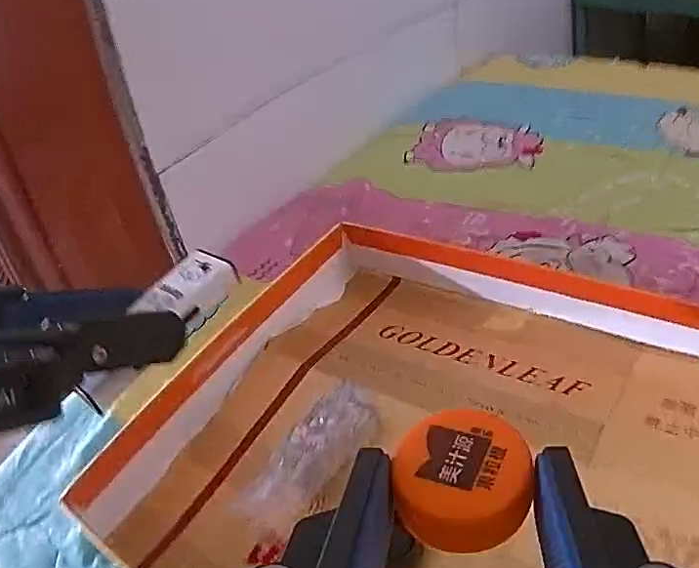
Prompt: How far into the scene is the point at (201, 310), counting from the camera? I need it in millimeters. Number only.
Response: 230

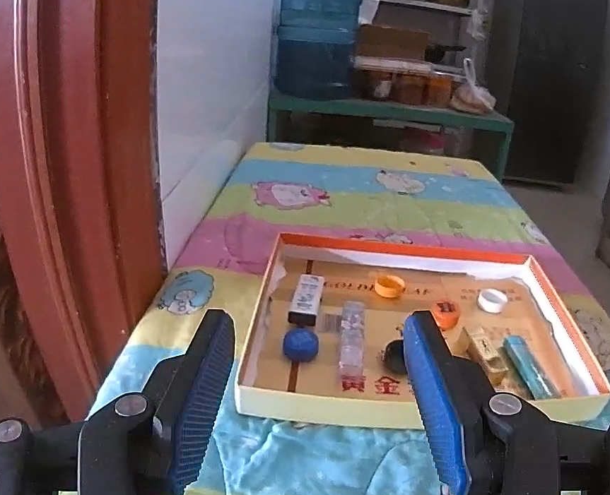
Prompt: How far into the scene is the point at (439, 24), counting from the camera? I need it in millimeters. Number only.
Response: 2278

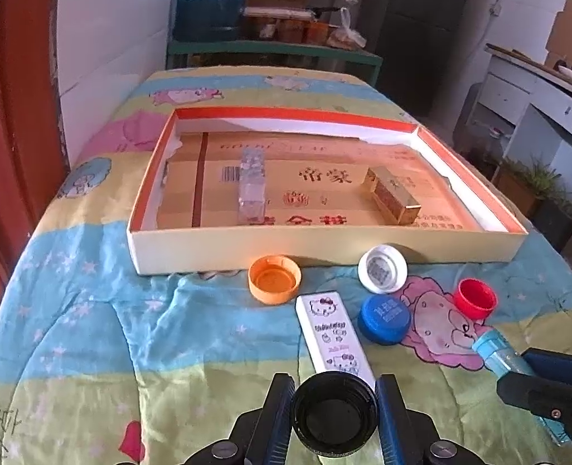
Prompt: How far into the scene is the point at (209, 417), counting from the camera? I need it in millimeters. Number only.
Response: 137

